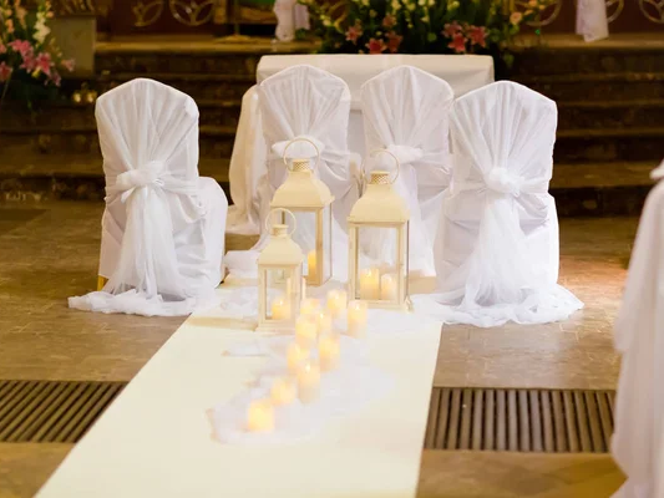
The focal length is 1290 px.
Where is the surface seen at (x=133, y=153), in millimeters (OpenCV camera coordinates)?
(-934, -449, 6084)

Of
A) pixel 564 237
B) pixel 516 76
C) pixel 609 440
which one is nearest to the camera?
pixel 609 440

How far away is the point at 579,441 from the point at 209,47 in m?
7.16

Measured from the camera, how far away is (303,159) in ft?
19.1

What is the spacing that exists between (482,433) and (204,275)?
221 centimetres

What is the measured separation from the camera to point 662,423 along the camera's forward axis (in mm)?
3383

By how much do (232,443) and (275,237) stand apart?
4.39 ft

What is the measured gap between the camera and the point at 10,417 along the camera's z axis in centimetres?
459

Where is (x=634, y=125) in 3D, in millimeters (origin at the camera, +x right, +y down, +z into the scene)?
(2298, -941, 9784)

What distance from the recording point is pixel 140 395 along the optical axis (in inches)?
186

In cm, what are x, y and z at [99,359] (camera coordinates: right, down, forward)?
(-95, 45, 525)

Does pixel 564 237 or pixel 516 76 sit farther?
pixel 516 76

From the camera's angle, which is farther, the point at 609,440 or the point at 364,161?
the point at 364,161

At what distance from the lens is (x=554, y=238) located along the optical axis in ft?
20.1

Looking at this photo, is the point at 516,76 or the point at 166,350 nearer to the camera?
the point at 166,350

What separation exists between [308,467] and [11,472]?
944 mm

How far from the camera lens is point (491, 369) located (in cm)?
508

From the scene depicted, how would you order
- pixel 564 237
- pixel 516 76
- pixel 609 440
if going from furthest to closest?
pixel 516 76 → pixel 564 237 → pixel 609 440

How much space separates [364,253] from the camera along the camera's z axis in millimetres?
6675

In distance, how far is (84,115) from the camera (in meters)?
10.1

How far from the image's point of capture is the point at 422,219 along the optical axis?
275 inches

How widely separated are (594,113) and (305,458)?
6.31 m

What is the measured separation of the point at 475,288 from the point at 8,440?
2.34 meters
